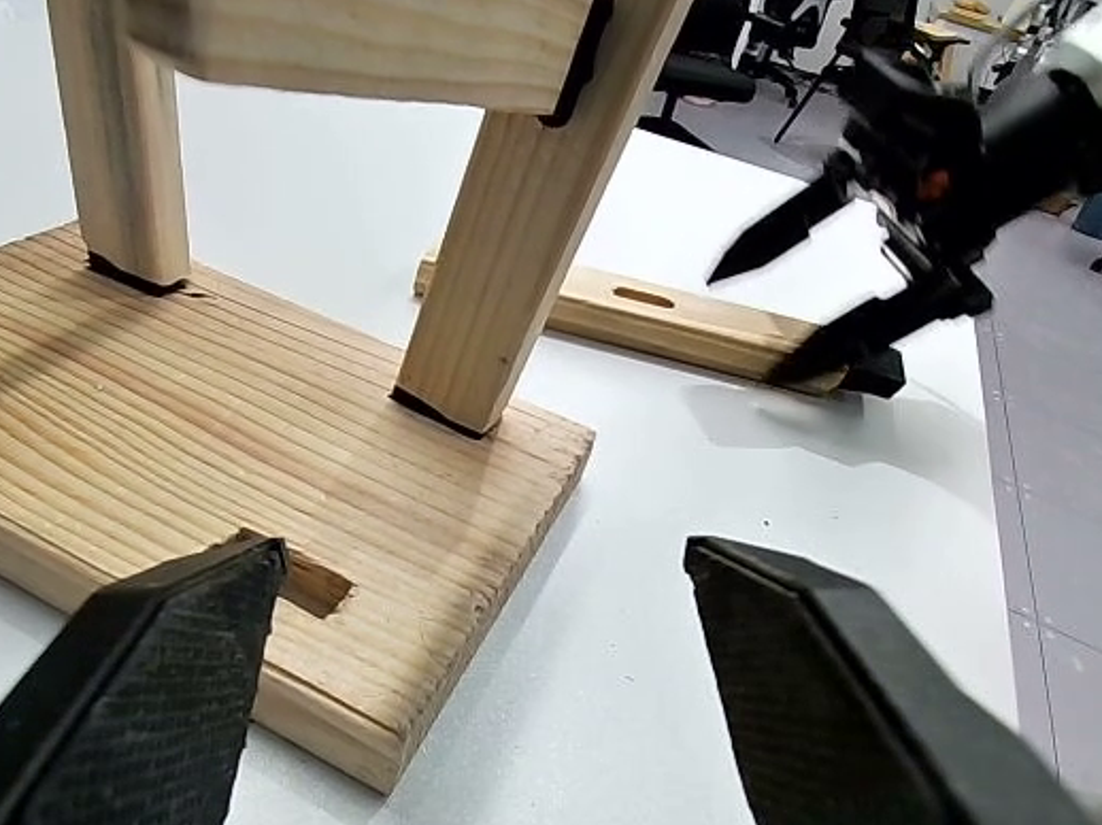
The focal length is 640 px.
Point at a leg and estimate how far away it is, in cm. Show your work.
Position in the image: (535, 183)
Opposite edges: (475, 146), (597, 201)
Apparent size = sqrt((597 - 475)^2 + (201 - 146)^2) = 134 px
Real size ≈ 3.9 cm
Depth = focal length * real size / apparent size = 640 * 3.9 / 134 = 18.6 cm
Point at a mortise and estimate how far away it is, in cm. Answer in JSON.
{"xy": [311, 587], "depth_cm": 17.2}
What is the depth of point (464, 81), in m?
0.125
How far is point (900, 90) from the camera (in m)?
0.255
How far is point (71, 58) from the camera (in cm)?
20.8
